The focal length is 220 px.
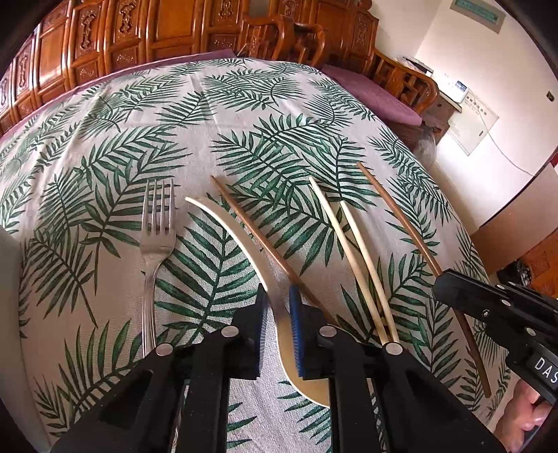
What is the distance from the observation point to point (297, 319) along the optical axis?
85 millimetres

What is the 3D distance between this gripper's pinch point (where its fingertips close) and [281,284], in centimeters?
0.7

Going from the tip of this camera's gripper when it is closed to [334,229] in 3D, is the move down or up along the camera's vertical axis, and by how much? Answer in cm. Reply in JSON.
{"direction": "up", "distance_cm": 4.1}

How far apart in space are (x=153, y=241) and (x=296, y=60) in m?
0.789

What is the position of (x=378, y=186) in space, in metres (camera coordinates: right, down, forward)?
(0.105, -0.053, 0.204)

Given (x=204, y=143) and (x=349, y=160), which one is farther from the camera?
(x=349, y=160)

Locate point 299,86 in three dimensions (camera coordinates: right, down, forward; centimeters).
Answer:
(3.8, -27.2, 31.8)

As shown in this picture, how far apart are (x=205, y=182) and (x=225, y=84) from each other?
0.744 feet

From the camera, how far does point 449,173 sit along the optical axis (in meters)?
1.178

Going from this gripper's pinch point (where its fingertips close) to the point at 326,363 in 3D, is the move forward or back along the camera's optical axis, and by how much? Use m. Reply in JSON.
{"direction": "back", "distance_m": 0.065}

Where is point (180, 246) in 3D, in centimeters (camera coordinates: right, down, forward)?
(-6.6, 0.6, 13.3)

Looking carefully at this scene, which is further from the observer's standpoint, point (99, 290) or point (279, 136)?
point (279, 136)

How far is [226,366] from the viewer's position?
0.063m

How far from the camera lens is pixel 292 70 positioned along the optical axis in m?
0.362

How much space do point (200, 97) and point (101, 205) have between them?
0.199m

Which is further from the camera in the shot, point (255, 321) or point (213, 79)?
point (213, 79)

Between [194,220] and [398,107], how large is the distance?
100.9 centimetres

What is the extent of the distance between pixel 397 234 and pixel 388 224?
1.2cm

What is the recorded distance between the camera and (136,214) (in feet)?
0.447

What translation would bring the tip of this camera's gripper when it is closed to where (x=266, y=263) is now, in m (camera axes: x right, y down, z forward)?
(-0.008, -0.018, 0.006)

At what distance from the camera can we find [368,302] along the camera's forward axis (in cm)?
13.9

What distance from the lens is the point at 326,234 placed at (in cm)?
16.3

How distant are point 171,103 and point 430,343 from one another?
0.393 m

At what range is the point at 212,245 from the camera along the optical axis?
0.455 ft

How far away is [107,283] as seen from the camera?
0.107 metres

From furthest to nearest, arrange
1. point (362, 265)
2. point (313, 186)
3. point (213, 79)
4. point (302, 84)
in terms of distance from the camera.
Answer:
point (302, 84) > point (213, 79) > point (313, 186) > point (362, 265)

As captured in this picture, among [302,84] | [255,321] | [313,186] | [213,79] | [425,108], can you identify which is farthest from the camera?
[425,108]
